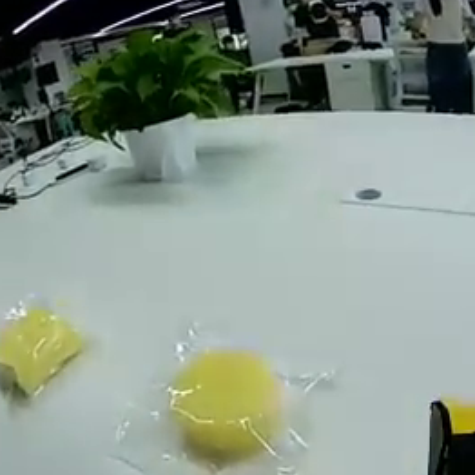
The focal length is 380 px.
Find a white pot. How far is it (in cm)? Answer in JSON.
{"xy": [162, 149], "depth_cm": 77.3}
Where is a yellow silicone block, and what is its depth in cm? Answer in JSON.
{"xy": [38, 343], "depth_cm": 35.5}
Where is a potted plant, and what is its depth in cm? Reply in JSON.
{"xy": [142, 93], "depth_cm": 63.8}
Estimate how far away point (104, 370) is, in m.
0.35
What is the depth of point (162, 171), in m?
0.81
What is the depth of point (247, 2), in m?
4.51
